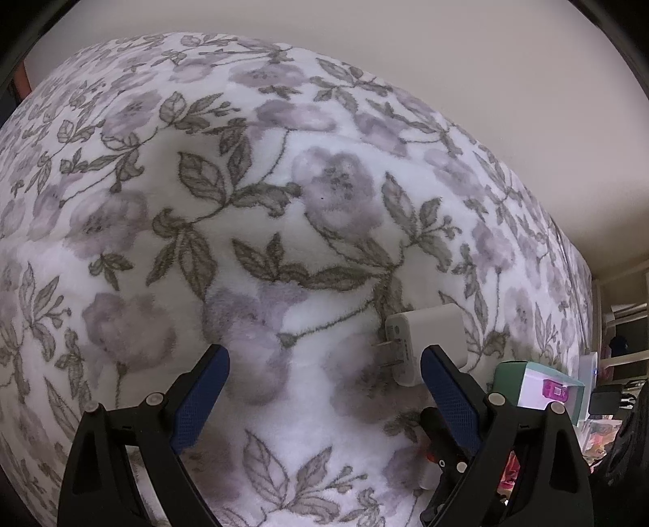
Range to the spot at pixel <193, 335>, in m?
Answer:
0.118
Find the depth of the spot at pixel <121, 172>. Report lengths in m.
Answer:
0.125
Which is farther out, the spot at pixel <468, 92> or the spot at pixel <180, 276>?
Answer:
spot at pixel <468, 92>
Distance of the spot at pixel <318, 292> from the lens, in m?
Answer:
0.141
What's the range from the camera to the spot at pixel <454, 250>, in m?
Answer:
0.177
